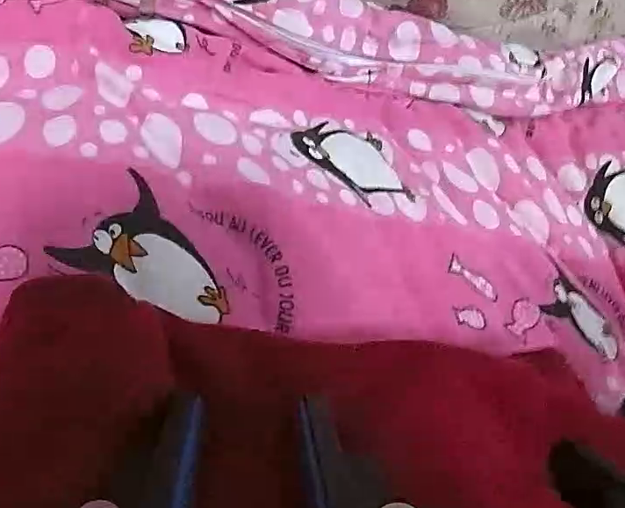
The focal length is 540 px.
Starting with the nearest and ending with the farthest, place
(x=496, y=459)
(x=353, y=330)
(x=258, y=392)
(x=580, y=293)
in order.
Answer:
(x=258, y=392)
(x=496, y=459)
(x=353, y=330)
(x=580, y=293)

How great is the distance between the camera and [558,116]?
11.74 inches

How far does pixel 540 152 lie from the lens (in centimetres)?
28.8

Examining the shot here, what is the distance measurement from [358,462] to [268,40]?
0.198 m

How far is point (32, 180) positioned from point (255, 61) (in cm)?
12.6

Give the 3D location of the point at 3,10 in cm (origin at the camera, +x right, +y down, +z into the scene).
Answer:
(-12.6, -10.4, 18.2)

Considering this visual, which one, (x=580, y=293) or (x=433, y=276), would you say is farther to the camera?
(x=580, y=293)

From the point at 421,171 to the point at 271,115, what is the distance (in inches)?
2.87

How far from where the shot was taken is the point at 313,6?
9.32 inches

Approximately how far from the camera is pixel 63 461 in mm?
98

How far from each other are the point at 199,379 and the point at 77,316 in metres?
0.032

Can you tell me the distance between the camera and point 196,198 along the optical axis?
171 millimetres

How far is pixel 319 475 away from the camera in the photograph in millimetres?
90

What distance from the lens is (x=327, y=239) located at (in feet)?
0.612

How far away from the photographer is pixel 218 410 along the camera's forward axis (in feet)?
0.378

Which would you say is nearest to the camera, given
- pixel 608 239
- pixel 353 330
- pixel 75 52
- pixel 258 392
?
pixel 258 392

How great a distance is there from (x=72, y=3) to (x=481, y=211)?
202 mm

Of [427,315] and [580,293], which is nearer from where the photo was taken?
[427,315]

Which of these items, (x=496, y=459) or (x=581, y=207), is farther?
(x=581, y=207)

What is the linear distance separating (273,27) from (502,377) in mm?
177

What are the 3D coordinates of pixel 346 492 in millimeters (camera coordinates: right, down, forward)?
(6, 41, 86)

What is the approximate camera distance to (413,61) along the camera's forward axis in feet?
0.903

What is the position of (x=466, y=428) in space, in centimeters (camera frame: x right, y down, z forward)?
(4.5, 4.9, 14.5)
